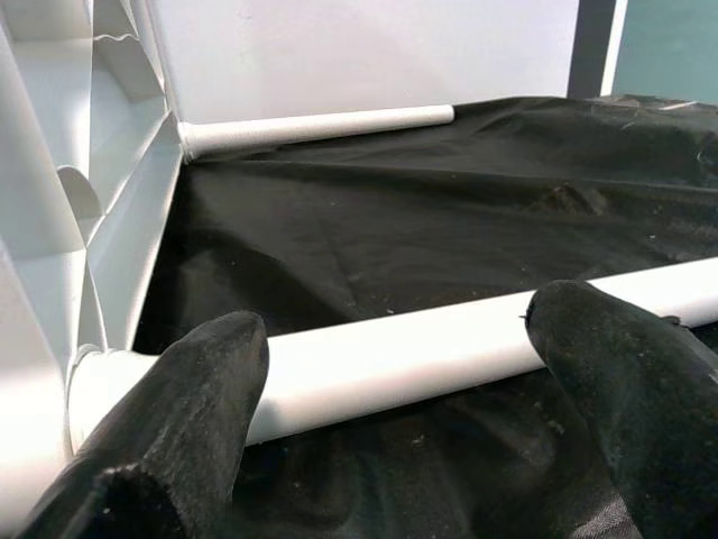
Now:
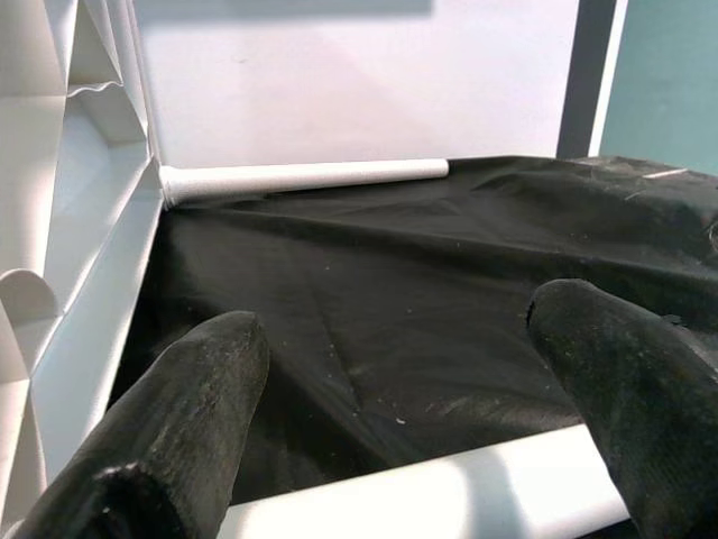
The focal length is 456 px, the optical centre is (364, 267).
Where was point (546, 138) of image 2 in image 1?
[556, 81]
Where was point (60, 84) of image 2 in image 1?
[86, 28]
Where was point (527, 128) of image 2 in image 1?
[536, 71]
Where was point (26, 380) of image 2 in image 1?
[84, 250]
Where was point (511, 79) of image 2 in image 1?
[518, 20]
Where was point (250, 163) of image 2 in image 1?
[262, 118]
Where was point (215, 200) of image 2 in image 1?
[231, 153]
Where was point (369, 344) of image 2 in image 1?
[367, 257]
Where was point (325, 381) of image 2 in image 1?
[327, 284]
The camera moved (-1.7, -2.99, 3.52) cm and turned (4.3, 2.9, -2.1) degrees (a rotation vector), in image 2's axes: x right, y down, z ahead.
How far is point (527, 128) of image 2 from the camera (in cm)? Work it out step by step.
Same point in image 1: (536, 71)
Lens distortion: small
With the camera's turn undone = (536, 71) rotated by (-4.3, -2.9, 2.1) degrees = (512, 119)
Shift in x = 512 − 527 = -15 px
Pixels from centre = 512 − 364 = 148 px
Depth = (focal length × move right − pixels from centre × move ahead) ÷ shift = (456 × (-1.7) − 148 × 3.52) ÷ (-15) = (-775.2 − 520.96) ÷ (-15) = -1296.16 ÷ (-15) = 86.4 cm
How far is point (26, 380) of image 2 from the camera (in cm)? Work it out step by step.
Same point in image 1: (84, 250)
Lens distortion: small
With the camera's turn undone = (84, 250) rotated by (-4.3, -2.9, 2.1) degrees = (52, 273)
Shift in y = 273 − 380 = -107 px
Pixels from centre = 273 − 267 = 6 px
Depth = (focal length × move down − pixels from centre × move ahead) ÷ shift = (456 × (-2.99) − 6 × 3.52) ÷ (-107) = (-1363.44 − 21.12) ÷ (-107) = -1384.56 ÷ (-107) = 12.9 cm
